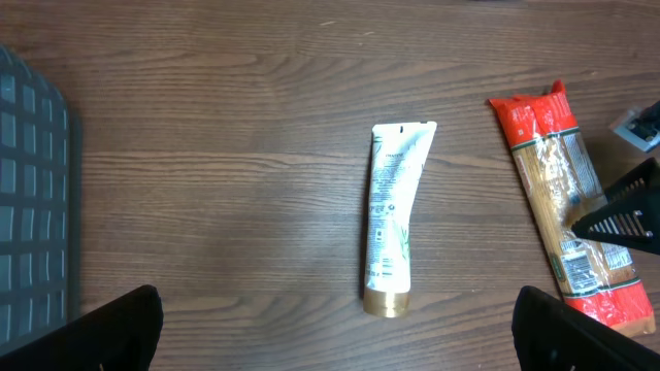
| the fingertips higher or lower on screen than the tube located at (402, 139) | lower |
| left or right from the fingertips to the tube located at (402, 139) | right |
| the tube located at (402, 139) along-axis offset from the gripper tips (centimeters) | 28.7 |
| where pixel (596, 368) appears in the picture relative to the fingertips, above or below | below |
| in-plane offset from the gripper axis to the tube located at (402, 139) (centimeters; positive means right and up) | 7.8, -4.5 |
